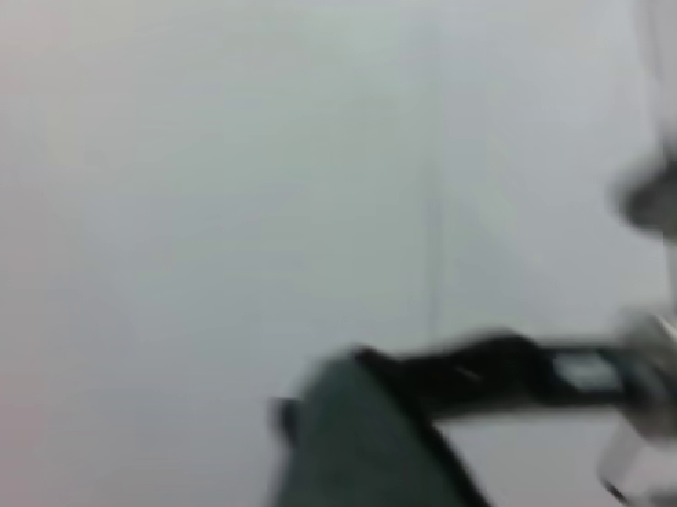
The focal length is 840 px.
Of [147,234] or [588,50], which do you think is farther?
[588,50]

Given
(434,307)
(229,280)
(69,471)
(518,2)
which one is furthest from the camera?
(518,2)

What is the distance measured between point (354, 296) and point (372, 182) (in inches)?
3.69

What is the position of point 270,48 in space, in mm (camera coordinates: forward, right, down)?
(610, -50, -150)

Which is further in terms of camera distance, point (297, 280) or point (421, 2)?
point (421, 2)

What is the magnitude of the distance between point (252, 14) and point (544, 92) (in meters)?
0.323

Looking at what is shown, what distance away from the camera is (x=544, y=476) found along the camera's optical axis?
26.83 inches

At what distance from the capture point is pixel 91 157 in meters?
0.507

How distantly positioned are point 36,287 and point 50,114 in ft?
0.349

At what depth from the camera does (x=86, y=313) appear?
1.587 feet

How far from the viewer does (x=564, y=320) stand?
743 mm

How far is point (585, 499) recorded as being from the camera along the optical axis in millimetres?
705

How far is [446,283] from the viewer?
2.188 ft

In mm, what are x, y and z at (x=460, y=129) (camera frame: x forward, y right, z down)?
(718, 103, -105)

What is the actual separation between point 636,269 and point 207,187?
465 mm

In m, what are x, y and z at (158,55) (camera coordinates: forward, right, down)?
(0.551, -0.119, -0.131)

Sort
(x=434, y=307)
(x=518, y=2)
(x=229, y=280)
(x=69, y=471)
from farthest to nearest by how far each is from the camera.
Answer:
(x=518, y=2)
(x=434, y=307)
(x=229, y=280)
(x=69, y=471)

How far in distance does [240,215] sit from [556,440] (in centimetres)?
33.3

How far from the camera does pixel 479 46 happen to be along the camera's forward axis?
762 millimetres

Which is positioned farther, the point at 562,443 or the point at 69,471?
the point at 562,443

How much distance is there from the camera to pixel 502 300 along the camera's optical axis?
0.701 m

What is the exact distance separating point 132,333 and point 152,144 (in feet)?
0.404

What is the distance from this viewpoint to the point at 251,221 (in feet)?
1.860
